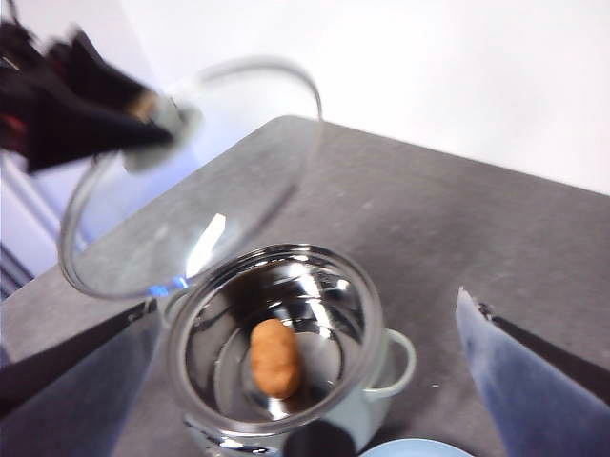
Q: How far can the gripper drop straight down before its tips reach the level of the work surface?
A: 39.9 cm
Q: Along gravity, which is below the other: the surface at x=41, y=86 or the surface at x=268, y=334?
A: The surface at x=268, y=334
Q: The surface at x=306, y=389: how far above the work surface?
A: 1.9 cm
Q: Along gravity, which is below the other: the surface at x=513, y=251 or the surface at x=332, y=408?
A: The surface at x=513, y=251
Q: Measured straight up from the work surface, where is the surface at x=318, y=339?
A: 2.2 cm
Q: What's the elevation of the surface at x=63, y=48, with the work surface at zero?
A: 43.1 cm
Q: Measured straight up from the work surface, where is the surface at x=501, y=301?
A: 0.0 cm
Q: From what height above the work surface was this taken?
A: 50.7 cm
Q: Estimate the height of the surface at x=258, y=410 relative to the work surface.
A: 1.9 cm
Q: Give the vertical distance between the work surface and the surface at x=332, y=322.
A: 4.0 cm
